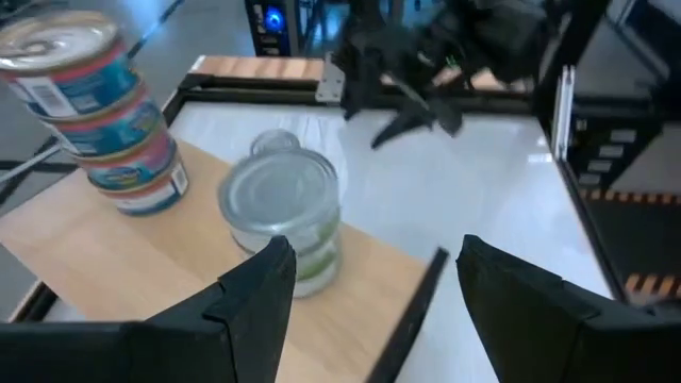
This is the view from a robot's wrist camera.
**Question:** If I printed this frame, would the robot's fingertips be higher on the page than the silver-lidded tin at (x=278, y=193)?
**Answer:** no

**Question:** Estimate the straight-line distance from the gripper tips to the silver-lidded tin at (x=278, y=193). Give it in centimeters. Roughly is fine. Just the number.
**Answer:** 14

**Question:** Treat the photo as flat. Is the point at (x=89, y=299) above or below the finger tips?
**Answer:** below

